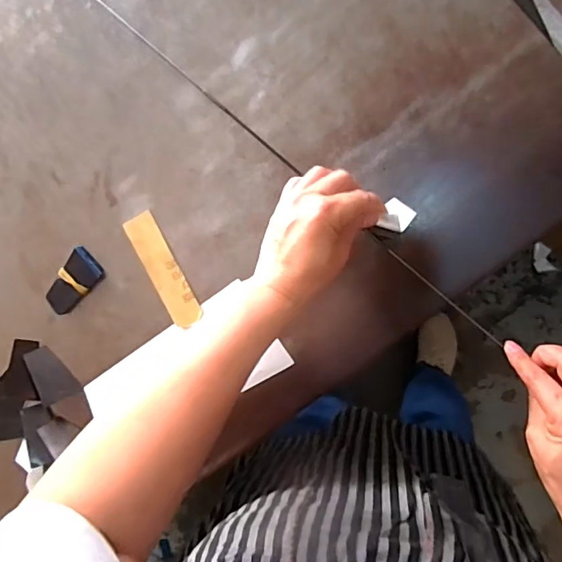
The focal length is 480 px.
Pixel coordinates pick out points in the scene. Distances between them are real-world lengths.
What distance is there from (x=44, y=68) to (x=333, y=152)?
0.329 m

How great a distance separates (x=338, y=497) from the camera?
0.481 m

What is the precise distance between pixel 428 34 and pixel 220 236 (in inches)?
10.76

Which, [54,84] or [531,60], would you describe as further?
[54,84]

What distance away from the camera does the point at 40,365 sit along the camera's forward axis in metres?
0.524

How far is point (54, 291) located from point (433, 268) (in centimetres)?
39.1

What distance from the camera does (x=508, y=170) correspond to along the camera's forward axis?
1.386ft

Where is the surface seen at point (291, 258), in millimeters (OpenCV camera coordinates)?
(9, -19, 364)

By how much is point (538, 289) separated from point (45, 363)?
112.5 cm

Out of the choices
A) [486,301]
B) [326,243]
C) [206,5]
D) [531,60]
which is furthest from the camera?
[486,301]

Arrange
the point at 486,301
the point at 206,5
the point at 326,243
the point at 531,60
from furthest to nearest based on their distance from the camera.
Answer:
the point at 486,301 > the point at 206,5 > the point at 531,60 > the point at 326,243

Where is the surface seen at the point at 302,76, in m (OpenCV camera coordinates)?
(0.021, -0.199, 0.448)

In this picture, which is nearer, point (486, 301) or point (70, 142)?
point (70, 142)

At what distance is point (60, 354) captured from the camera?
1.742 ft

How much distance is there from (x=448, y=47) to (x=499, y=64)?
4.7cm

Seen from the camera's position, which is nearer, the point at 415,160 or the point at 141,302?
the point at 415,160

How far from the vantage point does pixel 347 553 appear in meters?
0.380

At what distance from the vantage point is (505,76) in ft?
1.342

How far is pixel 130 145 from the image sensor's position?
49.3 centimetres

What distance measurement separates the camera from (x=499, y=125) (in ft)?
1.367

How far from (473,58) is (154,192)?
334 mm

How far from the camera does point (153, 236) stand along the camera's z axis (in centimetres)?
49.3

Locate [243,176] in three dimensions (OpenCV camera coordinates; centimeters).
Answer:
(-3.7, -10.6, 47.2)
